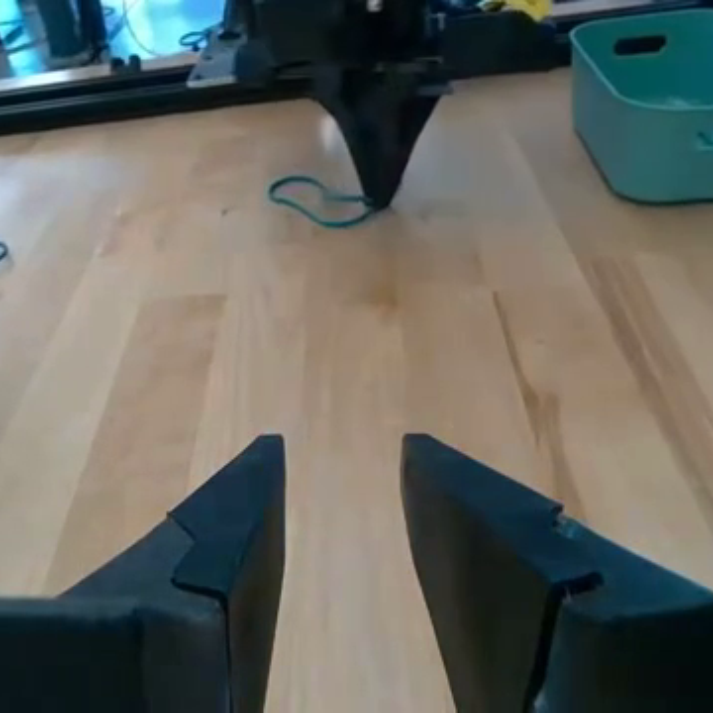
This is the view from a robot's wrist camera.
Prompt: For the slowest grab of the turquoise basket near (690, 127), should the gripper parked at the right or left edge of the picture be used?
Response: left

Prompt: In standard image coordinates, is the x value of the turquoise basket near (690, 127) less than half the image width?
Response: no

